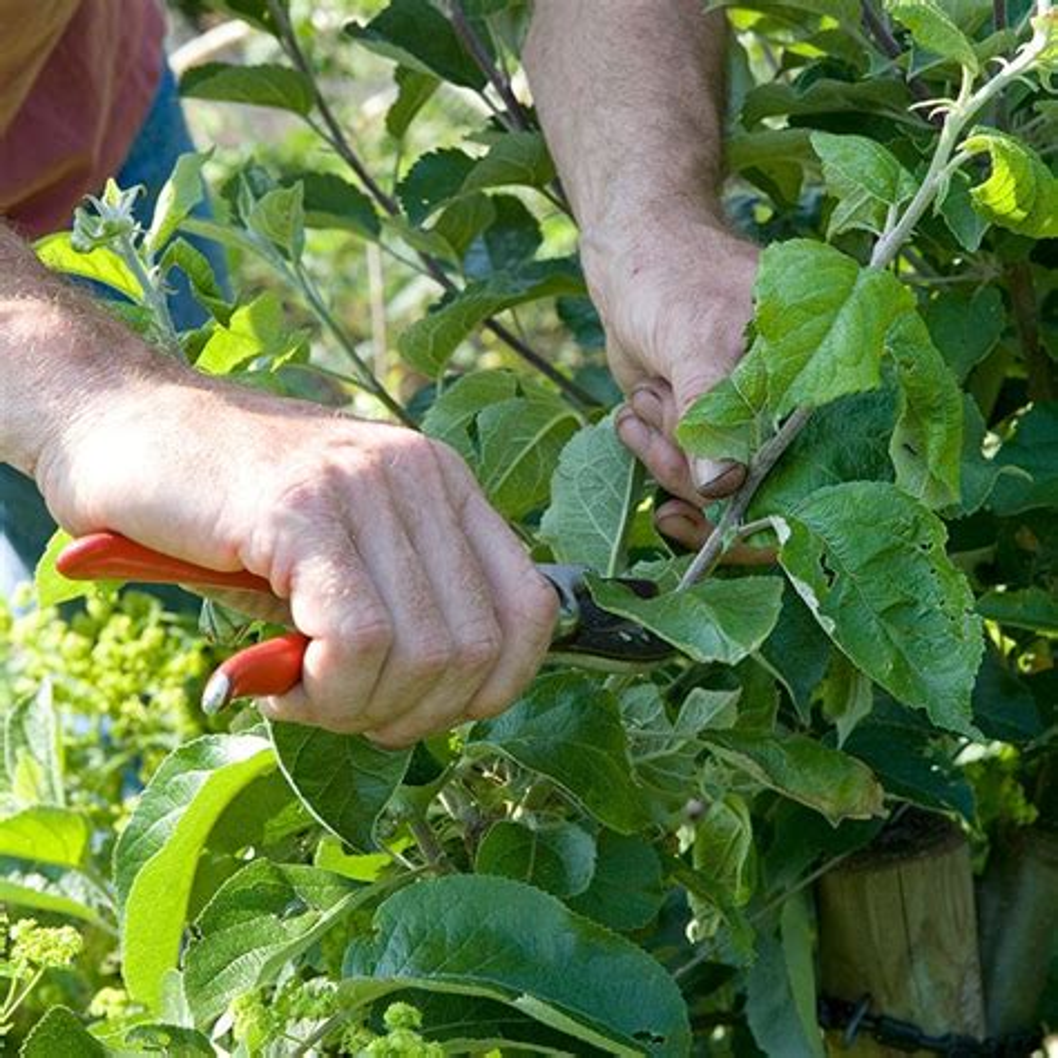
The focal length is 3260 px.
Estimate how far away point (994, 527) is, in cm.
133.0
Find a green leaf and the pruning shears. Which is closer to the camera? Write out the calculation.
Green leaf: at (175, 849), depth ≈ 115.3 cm
Pruning shears: at (289, 648), depth ≈ 99.3 cm
Comparison: 99.3 < 115.3
Closer to the camera: pruning shears
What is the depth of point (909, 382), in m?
1.08
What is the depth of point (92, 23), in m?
1.65
